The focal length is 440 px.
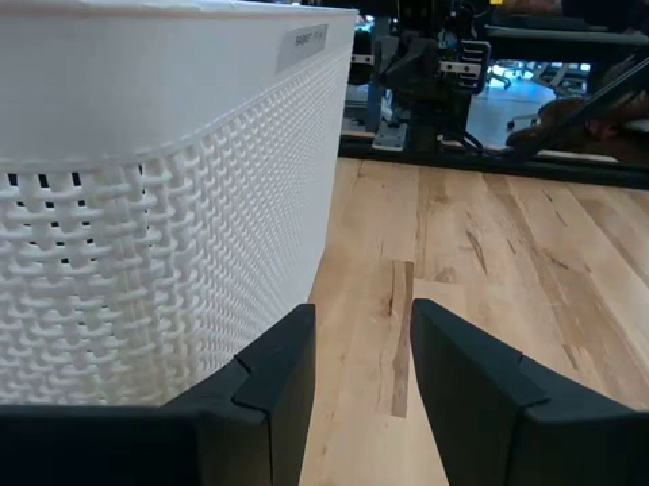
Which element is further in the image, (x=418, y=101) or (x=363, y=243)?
(x=418, y=101)

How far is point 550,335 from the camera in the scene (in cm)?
32.6

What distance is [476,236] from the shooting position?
0.459m

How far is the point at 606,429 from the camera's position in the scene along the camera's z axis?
1.73 inches

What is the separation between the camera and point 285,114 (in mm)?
168

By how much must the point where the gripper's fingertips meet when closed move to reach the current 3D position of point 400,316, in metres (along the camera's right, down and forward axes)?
(0.048, 0.037, 0.230)

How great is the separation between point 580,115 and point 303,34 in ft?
1.995

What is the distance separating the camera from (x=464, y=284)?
0.382m

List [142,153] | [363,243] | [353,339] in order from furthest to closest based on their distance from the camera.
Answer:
[363,243], [353,339], [142,153]

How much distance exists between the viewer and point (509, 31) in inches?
36.29

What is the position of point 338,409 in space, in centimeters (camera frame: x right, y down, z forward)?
(0.8, 10.0, 26.1)

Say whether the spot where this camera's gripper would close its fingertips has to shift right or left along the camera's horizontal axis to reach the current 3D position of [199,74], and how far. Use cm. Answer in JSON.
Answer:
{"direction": "left", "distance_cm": 3.7}

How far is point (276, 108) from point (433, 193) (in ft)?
1.422

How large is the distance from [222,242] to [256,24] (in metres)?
0.060

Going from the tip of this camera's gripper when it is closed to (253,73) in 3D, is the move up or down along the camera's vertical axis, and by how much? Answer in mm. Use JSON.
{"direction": "up", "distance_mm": 68}

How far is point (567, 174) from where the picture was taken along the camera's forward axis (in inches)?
24.58

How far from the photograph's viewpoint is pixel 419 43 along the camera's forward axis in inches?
19.65

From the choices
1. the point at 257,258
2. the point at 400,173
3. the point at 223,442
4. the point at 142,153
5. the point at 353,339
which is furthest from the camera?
the point at 400,173

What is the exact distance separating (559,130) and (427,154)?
7.57 inches

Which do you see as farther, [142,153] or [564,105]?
[564,105]

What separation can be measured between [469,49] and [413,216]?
0.700 ft

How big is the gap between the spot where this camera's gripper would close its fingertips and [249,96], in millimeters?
71

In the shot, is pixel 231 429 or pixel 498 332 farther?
pixel 498 332

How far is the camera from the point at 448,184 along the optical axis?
58.8cm

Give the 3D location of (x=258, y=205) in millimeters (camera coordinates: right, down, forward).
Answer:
(-24, -14, 161)

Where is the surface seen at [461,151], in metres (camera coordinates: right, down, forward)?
(0.217, -0.144, 0.693)

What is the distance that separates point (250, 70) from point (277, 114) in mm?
35
